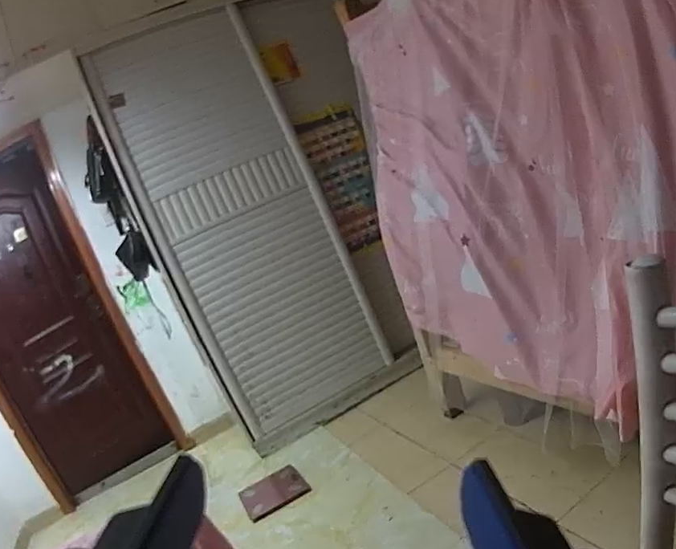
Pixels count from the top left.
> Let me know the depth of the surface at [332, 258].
approx. 2.27 m
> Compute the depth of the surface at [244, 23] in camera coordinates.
approx. 2.16 m
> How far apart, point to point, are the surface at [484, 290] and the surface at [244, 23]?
approx. 1.73 m
